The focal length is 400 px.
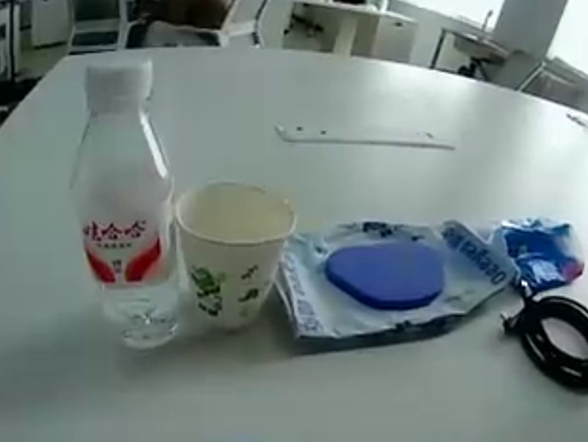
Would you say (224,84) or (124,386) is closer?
(124,386)

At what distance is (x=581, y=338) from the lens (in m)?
0.294

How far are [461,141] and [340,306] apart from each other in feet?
1.634

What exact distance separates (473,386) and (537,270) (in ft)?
0.568

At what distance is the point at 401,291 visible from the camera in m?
0.303

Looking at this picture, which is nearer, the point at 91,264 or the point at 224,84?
the point at 91,264

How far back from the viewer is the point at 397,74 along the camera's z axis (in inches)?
39.11

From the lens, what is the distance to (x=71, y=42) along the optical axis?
2.268 m

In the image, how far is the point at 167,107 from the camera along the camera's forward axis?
1.928ft

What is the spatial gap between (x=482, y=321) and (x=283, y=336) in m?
0.168

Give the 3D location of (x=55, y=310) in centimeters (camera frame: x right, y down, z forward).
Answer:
(-18.3, 5.8, 25.9)

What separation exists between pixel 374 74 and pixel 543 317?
77.7 centimetres

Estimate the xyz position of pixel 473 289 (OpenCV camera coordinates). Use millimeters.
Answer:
(153, 57, 317)

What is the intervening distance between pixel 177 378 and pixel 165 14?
8.712 ft

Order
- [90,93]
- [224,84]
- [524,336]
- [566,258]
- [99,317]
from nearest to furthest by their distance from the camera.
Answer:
[90,93] → [99,317] → [524,336] → [566,258] → [224,84]

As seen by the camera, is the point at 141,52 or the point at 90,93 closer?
the point at 90,93

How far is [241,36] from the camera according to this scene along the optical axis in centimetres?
239.3

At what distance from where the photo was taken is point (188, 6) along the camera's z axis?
220.9 centimetres

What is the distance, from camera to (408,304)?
296 mm

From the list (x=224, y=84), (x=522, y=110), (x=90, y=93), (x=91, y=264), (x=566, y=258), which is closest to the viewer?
(x=90, y=93)

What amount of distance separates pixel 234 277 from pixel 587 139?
1265mm

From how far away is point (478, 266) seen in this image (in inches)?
13.33

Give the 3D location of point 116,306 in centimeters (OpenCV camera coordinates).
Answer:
(-10.8, 4.6, 22.0)
